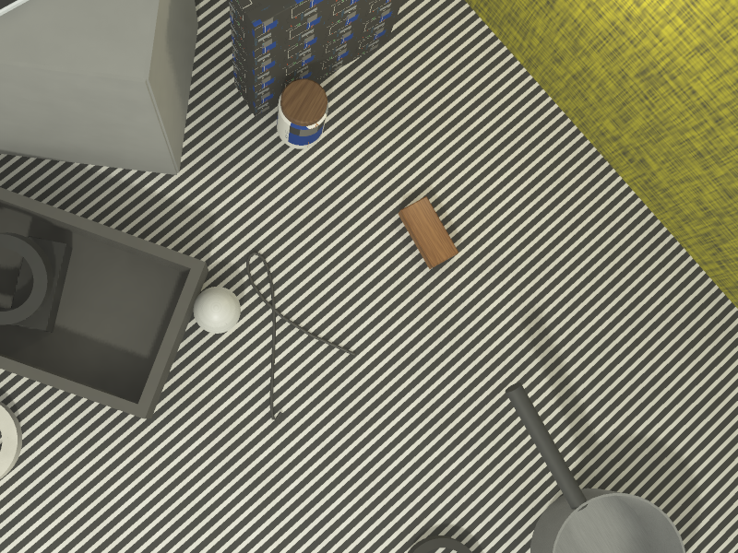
lens-to-block located at (x=428, y=232) distance - 1216 millimeters
d(the ball located at (x=217, y=310), the block located at (x=428, y=232)) - 293 millimeters
distance camera to the jar located at (x=302, y=113) - 1128 millimeters
camera range to the ball located at (x=217, y=310) - 1137 millimeters
the spot at (x=175, y=70) z distance from camera - 1058 millimeters
the spot at (x=659, y=47) depth from viewpoint - 1015 millimeters
